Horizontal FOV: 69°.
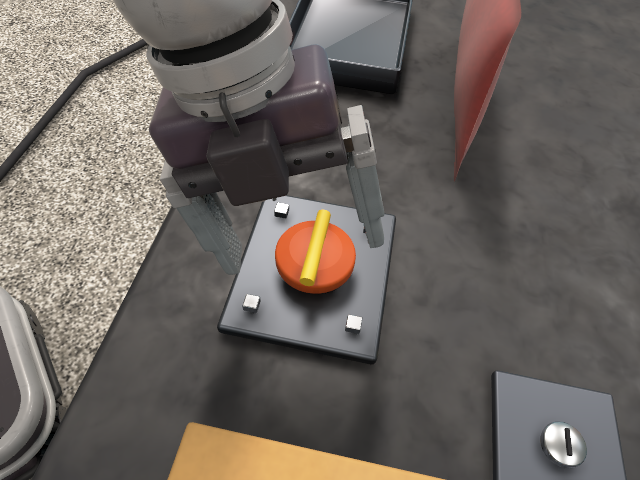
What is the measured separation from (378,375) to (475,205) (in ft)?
0.687

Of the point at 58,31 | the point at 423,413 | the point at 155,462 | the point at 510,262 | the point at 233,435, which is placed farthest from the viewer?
the point at 58,31

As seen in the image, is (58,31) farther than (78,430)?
Yes

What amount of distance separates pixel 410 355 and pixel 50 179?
1.589 metres

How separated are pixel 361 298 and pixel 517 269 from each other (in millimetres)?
153

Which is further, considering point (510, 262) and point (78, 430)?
point (510, 262)

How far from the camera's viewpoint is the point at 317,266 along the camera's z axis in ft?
1.215

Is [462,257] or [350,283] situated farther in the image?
[462,257]

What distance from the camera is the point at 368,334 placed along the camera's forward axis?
14.64 inches

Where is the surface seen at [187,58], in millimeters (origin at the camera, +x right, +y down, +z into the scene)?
(-58, -80, 205)

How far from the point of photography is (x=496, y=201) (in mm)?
477

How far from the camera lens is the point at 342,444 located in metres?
0.334

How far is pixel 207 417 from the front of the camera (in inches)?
13.42

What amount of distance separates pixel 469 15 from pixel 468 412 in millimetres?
391

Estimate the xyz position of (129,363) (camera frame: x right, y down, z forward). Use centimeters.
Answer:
(-14.7, 9.6, 36.2)

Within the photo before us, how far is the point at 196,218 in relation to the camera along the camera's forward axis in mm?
293

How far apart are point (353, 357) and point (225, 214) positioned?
0.484ft

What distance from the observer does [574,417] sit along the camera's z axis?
34.3 centimetres

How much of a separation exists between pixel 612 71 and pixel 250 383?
615mm

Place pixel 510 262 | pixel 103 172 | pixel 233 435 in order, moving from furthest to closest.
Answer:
pixel 103 172 → pixel 510 262 → pixel 233 435

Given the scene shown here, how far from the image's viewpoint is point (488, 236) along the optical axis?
0.450m

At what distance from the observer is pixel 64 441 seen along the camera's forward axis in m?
0.327

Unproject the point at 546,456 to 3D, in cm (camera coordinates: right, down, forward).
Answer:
(15.8, 15.1, 32.6)
